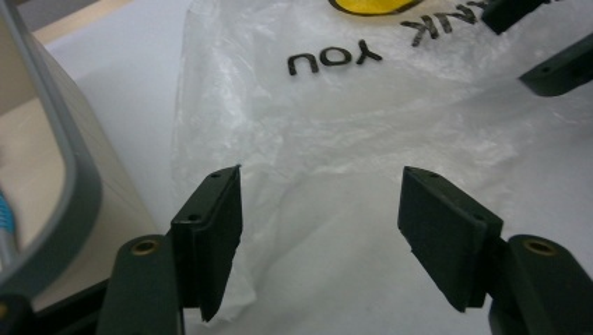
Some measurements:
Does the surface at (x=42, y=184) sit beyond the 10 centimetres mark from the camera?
yes
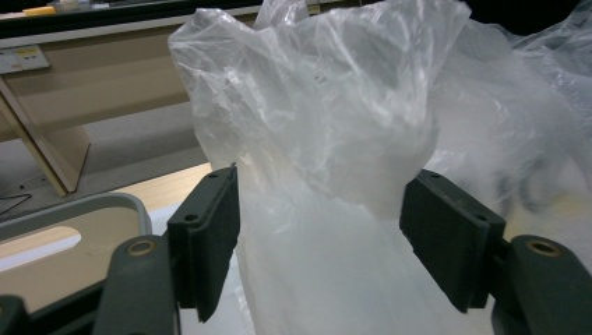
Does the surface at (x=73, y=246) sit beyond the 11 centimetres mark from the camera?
yes
